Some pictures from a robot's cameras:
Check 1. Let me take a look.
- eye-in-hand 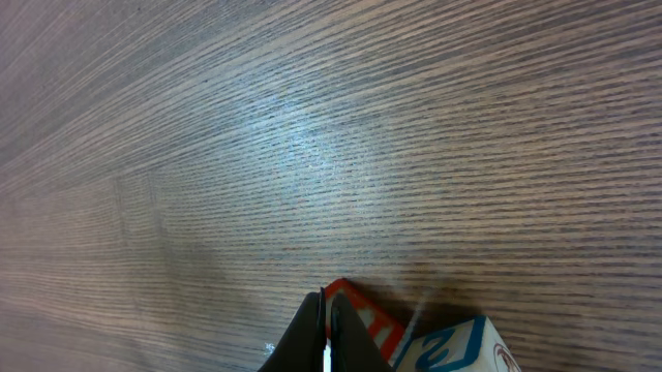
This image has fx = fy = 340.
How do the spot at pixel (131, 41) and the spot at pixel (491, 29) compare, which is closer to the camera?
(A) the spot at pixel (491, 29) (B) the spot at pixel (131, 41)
A
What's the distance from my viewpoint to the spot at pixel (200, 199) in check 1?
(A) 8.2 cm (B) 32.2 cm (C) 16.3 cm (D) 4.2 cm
C
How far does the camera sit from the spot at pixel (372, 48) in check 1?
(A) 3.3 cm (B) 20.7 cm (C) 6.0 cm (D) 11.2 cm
D
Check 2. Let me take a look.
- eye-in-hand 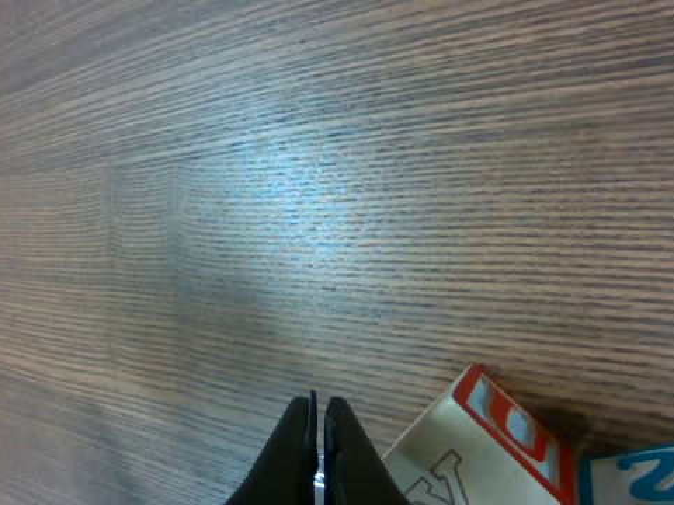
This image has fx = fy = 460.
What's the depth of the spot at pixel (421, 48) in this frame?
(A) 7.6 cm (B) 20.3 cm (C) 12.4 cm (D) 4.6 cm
C
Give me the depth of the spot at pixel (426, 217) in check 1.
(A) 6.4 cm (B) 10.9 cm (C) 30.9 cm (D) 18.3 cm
B
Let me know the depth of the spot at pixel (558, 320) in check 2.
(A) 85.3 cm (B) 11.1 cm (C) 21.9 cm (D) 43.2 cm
B
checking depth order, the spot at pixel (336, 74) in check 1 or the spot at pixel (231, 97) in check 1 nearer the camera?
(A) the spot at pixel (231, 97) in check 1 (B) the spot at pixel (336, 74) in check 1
B
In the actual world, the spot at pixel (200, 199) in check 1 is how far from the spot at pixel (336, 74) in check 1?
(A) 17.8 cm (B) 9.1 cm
B
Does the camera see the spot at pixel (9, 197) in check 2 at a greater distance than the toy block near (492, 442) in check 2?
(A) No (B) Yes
B
